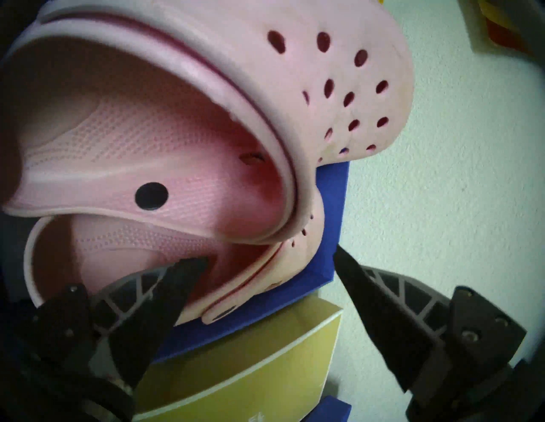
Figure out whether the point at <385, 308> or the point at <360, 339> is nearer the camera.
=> The point at <385, 308> is closest.
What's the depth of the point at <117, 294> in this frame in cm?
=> It's roughly 6.9 centimetres from the lens.
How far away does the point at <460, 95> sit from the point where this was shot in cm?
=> 18.5 centimetres or so.
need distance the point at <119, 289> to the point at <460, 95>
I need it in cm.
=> I'd say 33.5 centimetres.
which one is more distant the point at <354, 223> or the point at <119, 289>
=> Probably the point at <354, 223>.
